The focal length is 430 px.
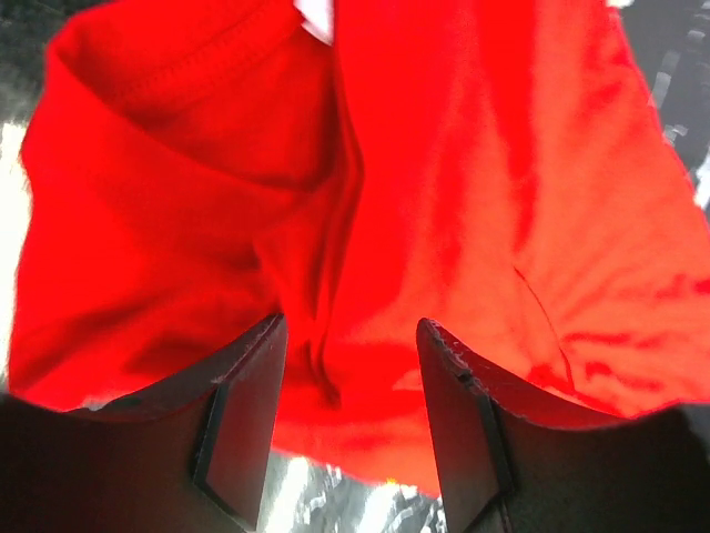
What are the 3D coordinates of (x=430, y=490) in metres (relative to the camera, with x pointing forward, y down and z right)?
(0.224, 0.114, 0.039)

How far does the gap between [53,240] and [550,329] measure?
233mm

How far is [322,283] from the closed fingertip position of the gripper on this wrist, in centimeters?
2.4

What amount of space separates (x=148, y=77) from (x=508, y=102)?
0.433 feet

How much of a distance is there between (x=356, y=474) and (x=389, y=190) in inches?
5.02

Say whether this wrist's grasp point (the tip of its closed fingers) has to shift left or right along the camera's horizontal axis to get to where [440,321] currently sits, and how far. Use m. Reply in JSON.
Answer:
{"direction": "right", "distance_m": 0.039}

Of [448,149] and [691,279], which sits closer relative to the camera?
[448,149]

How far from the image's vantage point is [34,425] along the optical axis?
38mm

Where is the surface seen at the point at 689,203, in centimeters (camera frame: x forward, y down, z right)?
(24.6, -3.8, 19.2)

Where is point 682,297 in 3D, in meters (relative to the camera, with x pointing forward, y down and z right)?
(0.284, 0.018, 0.217)

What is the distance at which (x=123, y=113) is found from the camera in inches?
4.87

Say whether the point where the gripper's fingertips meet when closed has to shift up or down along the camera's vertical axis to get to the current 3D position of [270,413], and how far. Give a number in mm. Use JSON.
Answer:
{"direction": "down", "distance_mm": 21}

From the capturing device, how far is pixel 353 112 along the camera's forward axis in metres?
0.15

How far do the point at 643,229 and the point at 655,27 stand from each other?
102mm

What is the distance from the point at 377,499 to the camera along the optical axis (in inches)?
9.62

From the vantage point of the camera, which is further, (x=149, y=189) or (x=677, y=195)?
(x=677, y=195)

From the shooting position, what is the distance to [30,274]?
126 mm

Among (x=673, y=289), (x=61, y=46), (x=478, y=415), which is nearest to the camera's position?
(x=478, y=415)

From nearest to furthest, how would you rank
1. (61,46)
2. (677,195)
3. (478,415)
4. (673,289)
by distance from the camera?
1. (478,415)
2. (61,46)
3. (677,195)
4. (673,289)

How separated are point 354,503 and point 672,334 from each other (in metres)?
0.24

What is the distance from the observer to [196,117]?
13.3 centimetres

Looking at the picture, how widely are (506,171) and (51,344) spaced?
182mm

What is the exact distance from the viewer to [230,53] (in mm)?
129

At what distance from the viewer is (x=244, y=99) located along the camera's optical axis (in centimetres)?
13.6

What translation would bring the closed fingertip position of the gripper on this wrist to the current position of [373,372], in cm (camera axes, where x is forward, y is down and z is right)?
(3.6, 2.4, 0.9)

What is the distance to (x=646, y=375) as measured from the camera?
0.31 metres
